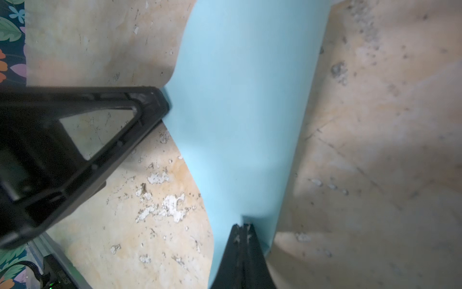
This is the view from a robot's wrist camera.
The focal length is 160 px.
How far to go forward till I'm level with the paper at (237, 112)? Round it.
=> 1 inch
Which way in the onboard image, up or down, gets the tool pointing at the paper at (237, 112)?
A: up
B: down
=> A
